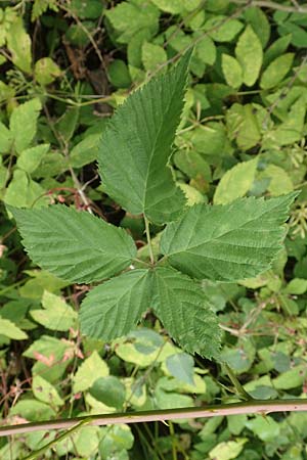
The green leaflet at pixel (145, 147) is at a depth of 0.407m.
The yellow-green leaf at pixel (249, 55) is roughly 0.021m across.
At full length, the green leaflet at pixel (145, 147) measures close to 0.084m.
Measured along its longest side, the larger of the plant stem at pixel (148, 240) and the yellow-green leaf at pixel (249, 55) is the yellow-green leaf.
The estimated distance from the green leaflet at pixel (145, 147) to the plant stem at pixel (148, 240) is 0.049m.
